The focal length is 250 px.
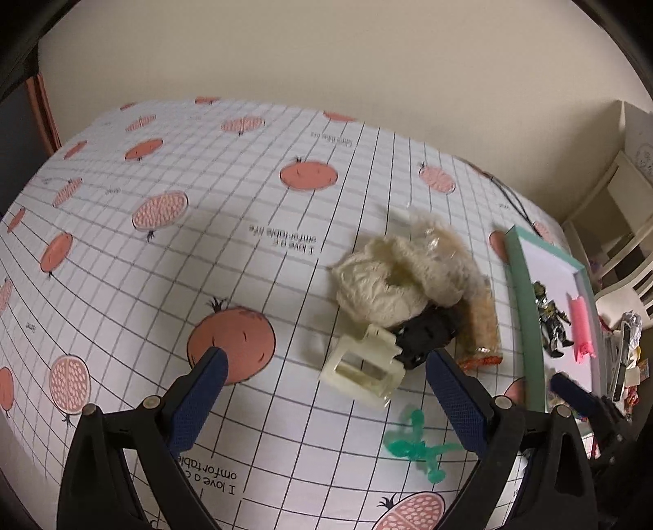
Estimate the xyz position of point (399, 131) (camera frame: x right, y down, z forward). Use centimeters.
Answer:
(15.7, -31.5, 44.8)

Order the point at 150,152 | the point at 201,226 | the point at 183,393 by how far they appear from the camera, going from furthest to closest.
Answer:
the point at 150,152 > the point at 201,226 > the point at 183,393

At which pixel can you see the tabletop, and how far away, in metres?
[172,253], 0.207 metres

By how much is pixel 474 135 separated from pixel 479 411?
546 millimetres

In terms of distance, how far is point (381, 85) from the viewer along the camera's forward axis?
14.62 inches

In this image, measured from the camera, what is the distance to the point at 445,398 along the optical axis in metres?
0.088

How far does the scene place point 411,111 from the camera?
0.401 metres

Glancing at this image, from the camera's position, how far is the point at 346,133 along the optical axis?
0.356 meters

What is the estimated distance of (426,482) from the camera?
140 mm

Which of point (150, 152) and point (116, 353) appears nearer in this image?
point (116, 353)

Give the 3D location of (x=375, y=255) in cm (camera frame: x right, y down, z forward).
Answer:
(4.3, -2.2, 21.2)

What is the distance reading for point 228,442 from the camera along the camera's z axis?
0.141 meters

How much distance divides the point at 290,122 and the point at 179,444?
0.433 meters

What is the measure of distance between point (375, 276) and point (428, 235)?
0.201 feet

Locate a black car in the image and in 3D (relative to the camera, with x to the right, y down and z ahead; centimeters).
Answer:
(427, 334), at (7.8, 4.2, 17.8)

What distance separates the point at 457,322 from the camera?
19.0 centimetres

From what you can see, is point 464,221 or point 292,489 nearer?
point 292,489

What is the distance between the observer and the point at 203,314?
185 mm

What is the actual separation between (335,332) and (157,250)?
18.7cm

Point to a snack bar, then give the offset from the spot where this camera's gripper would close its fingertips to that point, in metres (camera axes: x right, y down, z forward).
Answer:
[482,326], offset (0.142, 0.007, 0.062)

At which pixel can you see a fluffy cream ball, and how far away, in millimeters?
(380,285), 186 millimeters
